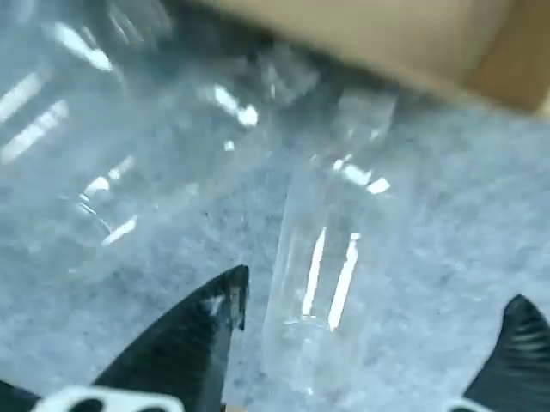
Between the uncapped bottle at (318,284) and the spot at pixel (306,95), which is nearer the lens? spot at pixel (306,95)
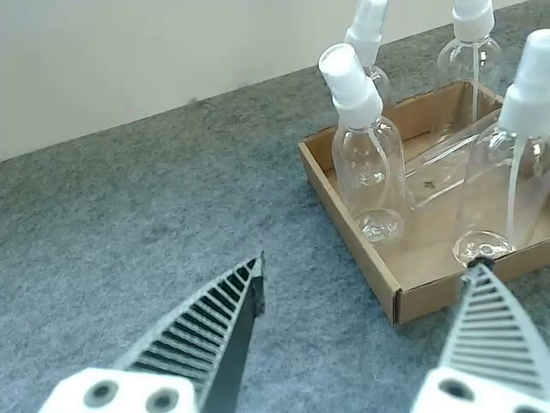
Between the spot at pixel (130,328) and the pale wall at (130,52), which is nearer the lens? spot at pixel (130,328)
